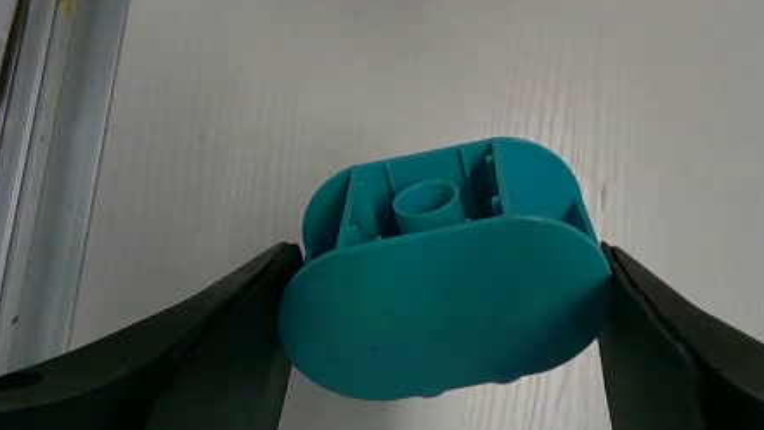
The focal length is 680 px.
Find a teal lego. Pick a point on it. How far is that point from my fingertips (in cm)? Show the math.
Where the fingertips would meet: at (449, 262), depth ≈ 14.9 cm
Teal lego: at (456, 271), depth ≈ 12.0 cm
Forward = object depth − fingertip depth = 12.0 − 14.9 = -2.9 cm
Right of the fingertips ≈ 0.2 cm
Down from the fingertips ≈ -0.2 cm
Distance = √(forward² + right² + down²) = √((-2.9)² + 0.2² + (-0.2)²) = 2.9 cm
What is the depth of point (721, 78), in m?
0.317
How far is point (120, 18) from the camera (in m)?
0.279
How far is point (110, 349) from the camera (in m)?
0.088
